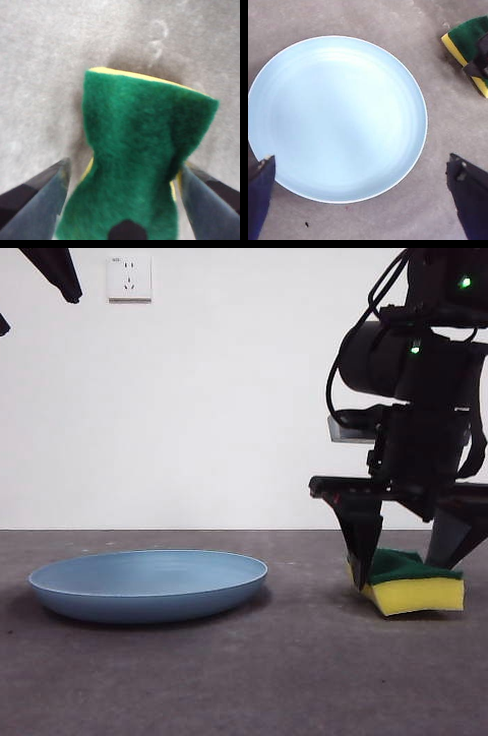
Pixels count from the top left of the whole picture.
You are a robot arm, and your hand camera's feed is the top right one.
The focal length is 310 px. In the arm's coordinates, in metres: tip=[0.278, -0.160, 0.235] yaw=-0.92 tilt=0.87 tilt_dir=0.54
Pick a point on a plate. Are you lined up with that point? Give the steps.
Plate: pixel (336, 118)
Where the gripper would land, going straight down: (333, 238)
Offset right in the picture ≈ -0.003 m
Offset up in the picture ≈ 0.128 m
Picture right, in the arm's axes = (cos(yaw), sin(yaw)) = (cos(-0.92), sin(-0.92)) = (0.606, -0.796)
Picture up, in the arm's axes = (-sin(yaw), cos(yaw)) = (0.796, 0.606)
Move = offset right × picture right + offset up × picture up = -0.003 × (0.606, -0.796) + 0.128 × (0.796, 0.606) = (0.100, 0.080) m
Target = tip + move = (0.278, -0.160) + (0.100, 0.080) = (0.378, -0.080) m
Length of the move = √(0.100² + 0.080²) = 0.128 m
Lined up (within 0.02 m)? 0.128 ≥ 0.02, so no
